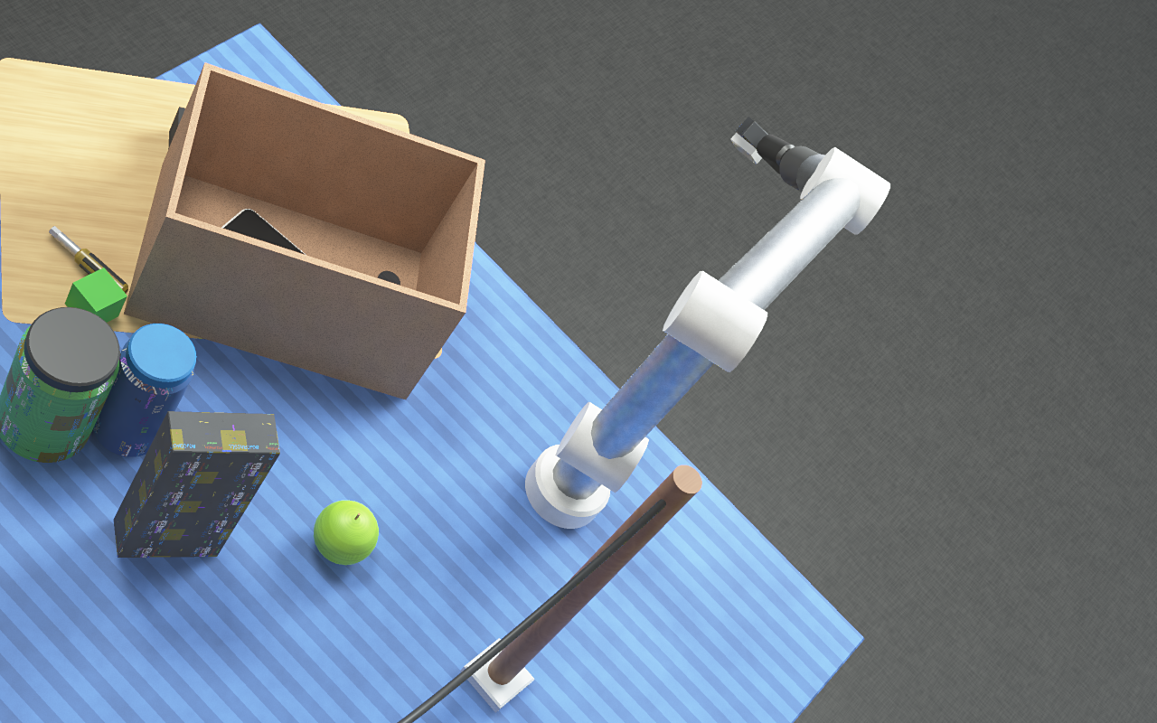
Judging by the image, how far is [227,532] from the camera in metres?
1.759

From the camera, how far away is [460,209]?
1.980 metres

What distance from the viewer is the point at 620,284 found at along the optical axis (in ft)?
10.757

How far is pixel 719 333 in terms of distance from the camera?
5.588ft

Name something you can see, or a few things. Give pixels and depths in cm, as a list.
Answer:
- screwdriver (86, 258): 189.2 cm
- jar (145, 389): 171.6 cm

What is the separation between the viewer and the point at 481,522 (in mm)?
1946

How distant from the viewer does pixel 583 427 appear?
1.897m

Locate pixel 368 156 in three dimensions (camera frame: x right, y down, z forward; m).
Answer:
(-0.217, -0.212, 1.973)

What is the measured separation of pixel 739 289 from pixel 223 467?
19.30 inches

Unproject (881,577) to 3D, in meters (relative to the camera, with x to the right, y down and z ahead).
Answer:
(0.505, 0.361, 3.178)

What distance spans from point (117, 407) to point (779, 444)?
1.675 meters

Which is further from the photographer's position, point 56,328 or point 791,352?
point 791,352

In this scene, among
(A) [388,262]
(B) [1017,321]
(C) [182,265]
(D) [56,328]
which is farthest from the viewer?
(B) [1017,321]

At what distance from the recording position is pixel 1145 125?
4.183m

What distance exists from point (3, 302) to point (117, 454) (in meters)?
0.193

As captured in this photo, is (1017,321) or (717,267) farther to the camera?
(1017,321)

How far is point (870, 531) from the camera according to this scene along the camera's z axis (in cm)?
322.2

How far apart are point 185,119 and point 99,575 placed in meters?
0.464
